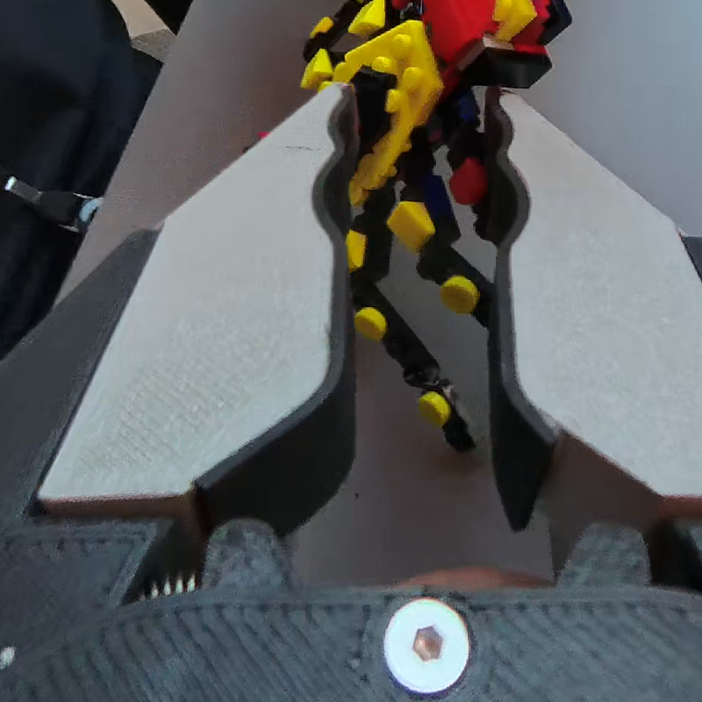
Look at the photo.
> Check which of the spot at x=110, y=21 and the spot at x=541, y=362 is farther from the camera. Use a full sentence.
Between the spot at x=110, y=21 and the spot at x=541, y=362, the one lying at greater depth is the spot at x=110, y=21.
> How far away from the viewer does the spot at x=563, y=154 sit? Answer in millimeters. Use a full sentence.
The spot at x=563, y=154 appears at a camera distance of 105 mm.
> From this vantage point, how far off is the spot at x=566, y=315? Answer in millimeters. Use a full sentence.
Looking through the camera, the spot at x=566, y=315 is about 82 mm away.
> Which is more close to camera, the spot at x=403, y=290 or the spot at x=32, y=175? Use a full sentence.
Of the spot at x=403, y=290 and the spot at x=32, y=175, nearest the camera position is the spot at x=403, y=290.
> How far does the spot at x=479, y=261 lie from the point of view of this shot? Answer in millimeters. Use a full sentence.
Seen from the camera, the spot at x=479, y=261 lies at a depth of 184 mm.
